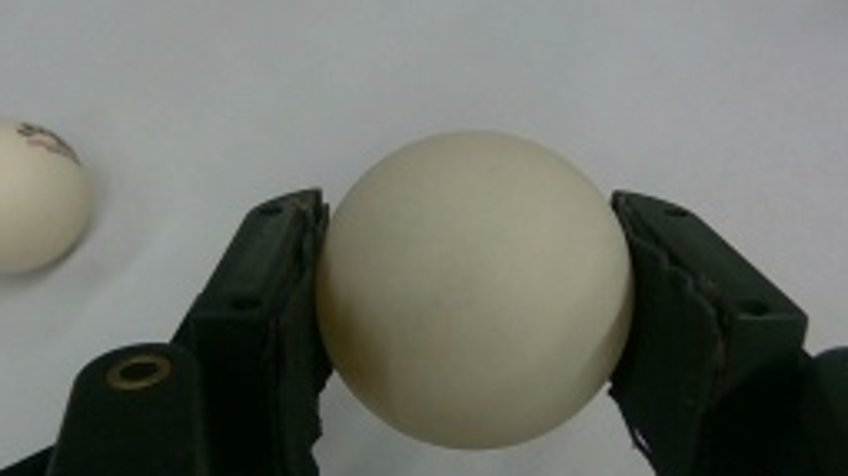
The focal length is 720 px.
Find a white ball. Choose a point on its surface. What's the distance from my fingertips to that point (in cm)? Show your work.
Where the fingertips would meet: at (465, 268), depth ≈ 11.2 cm
White ball: at (4, 184), depth ≈ 17.0 cm
Ahead = object depth − fingertip depth = 17.0 − 11.2 = 5.8 cm
Right of the fingertips ≈ -10.3 cm
Down from the fingertips ≈ -1.6 cm
Distance = √(ahead² + right² + down²) = √(5.8² + (-10.3)² + (-1.6)²) = 11.9 cm
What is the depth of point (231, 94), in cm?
22.3
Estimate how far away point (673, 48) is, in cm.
23.0
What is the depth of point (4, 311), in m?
0.191
